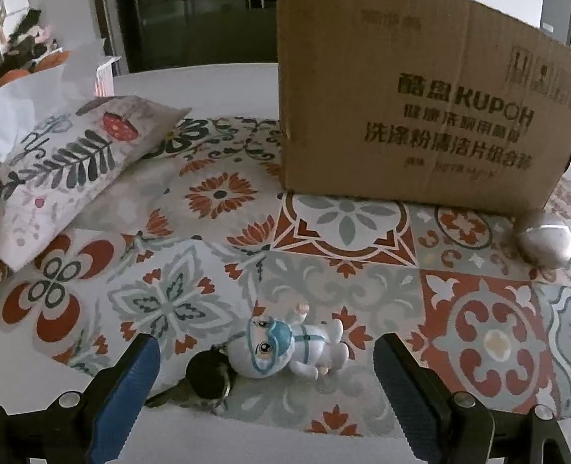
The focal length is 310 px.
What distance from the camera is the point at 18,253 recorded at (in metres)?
0.14

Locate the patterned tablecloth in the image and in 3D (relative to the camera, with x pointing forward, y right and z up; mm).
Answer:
[194, 224], at (201, -61, 5)

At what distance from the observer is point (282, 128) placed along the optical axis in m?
0.19

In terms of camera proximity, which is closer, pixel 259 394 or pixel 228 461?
pixel 228 461

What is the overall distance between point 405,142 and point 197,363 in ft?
0.56

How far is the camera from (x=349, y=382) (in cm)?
12.6

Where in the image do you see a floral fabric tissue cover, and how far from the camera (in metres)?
[53, 169], 0.175 metres

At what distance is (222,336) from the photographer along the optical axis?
0.14 meters

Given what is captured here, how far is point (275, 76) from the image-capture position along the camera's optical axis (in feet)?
1.52

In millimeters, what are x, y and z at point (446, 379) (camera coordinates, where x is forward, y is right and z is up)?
(125, 80, -70)

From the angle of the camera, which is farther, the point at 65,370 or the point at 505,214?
the point at 505,214

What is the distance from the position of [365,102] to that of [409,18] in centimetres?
5.8

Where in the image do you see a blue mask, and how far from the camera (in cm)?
[280,337], 11.7 cm

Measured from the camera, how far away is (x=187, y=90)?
16.75 inches

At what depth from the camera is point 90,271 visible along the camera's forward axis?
0.559ft

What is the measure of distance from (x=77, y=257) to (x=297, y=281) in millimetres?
150

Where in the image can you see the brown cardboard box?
(416,89)

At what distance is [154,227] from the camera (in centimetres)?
20.0

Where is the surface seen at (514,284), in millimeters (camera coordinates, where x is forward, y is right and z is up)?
(165, 155, -31)

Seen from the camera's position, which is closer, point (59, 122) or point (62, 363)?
point (62, 363)

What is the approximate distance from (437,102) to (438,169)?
50 mm
